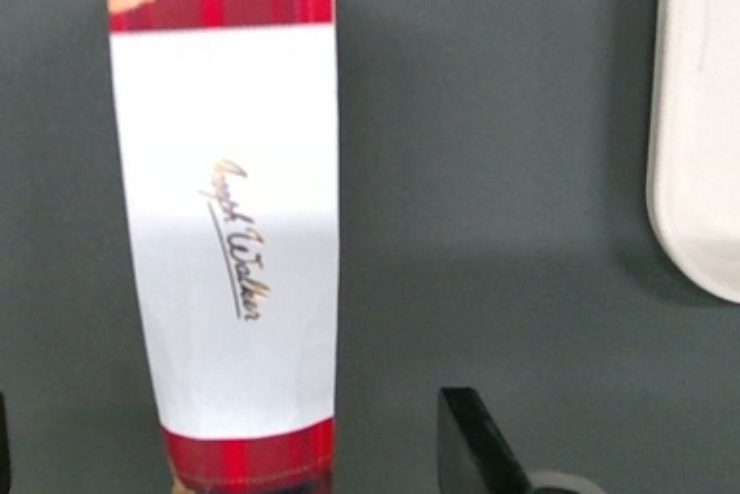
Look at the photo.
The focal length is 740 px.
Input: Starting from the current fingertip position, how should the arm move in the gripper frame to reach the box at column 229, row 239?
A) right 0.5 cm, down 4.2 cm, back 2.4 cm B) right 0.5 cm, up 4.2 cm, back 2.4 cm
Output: B)
